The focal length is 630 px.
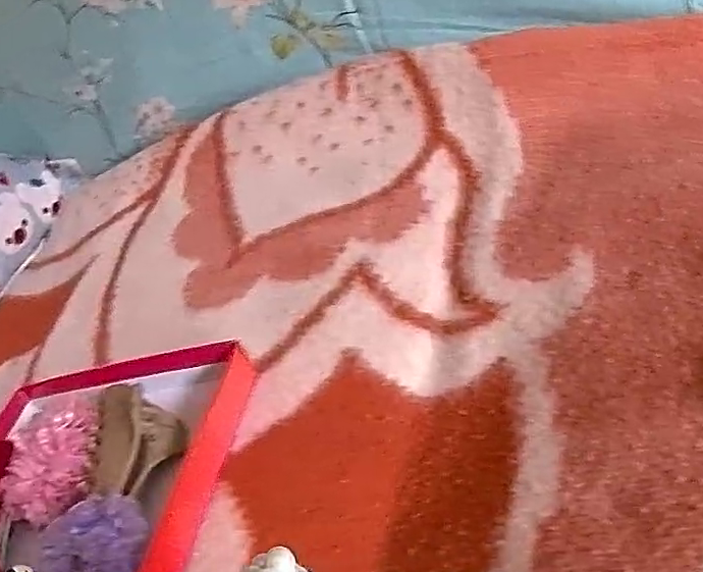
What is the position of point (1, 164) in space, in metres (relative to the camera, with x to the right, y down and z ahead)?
(-0.410, -0.170, 0.673)

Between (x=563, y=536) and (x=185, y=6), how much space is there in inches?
21.40

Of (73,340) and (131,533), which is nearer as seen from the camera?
(131,533)

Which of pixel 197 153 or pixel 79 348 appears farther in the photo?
pixel 197 153

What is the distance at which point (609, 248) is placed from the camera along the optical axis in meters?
0.341

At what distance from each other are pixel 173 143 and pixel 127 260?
139mm

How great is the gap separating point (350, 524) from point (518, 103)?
1.081ft

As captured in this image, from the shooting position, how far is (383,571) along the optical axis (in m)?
0.254

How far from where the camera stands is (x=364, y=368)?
35.5 cm

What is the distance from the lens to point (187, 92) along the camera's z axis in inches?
23.98

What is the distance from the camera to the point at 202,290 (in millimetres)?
473

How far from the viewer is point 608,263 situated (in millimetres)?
336

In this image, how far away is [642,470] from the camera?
225mm

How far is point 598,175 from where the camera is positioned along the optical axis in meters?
0.384

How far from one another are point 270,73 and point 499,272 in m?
0.324

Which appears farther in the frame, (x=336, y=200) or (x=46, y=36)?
(x=46, y=36)

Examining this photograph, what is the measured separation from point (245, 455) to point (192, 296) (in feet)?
0.593

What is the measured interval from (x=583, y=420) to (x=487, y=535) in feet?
0.223

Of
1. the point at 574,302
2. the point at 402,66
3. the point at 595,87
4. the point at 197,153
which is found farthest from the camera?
the point at 197,153

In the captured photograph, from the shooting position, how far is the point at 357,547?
0.879ft

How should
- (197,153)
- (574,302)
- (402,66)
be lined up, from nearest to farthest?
1. (574,302)
2. (402,66)
3. (197,153)

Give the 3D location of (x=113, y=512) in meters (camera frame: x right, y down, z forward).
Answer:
(-0.114, 0.106, 0.272)

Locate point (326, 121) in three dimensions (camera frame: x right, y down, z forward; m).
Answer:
(-0.018, -0.142, 0.528)
